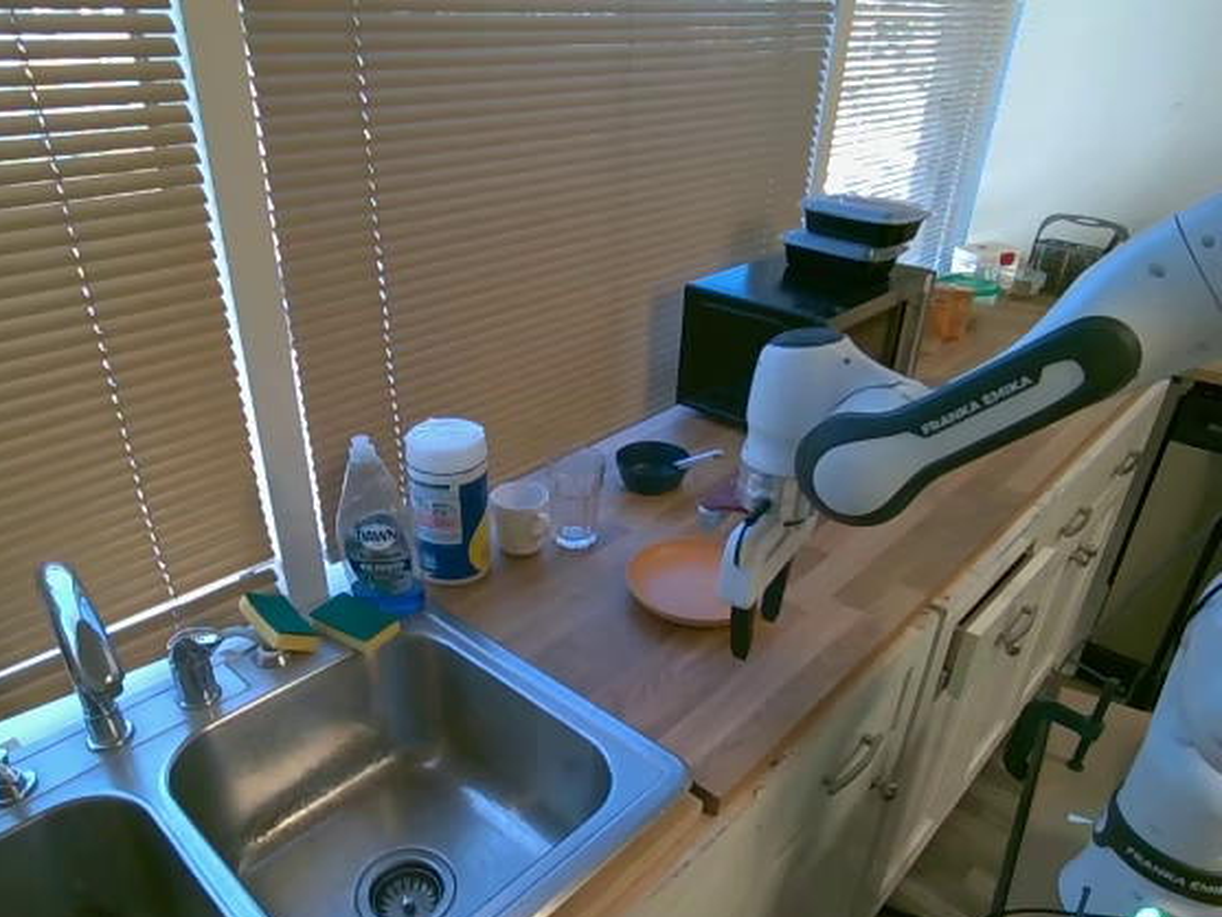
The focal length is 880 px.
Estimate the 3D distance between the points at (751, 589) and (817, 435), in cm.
18.3
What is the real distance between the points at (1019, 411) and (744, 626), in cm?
36.0
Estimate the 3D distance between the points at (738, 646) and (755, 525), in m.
0.161
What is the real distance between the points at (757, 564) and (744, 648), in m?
0.134
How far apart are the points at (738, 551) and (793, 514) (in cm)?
7.6
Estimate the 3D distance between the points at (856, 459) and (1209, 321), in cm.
24.8
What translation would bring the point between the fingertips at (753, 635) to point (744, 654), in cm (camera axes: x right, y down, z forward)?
-2.0, 1.7, -4.0
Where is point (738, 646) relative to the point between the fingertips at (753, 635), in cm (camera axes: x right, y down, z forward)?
-2.8, 0.7, -4.2
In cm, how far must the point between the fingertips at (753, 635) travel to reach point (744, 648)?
5.2
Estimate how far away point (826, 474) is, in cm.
73.7
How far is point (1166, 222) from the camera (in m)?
0.637
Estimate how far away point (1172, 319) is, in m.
0.622
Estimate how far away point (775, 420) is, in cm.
83.0
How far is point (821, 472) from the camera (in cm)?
74.0
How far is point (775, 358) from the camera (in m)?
0.815
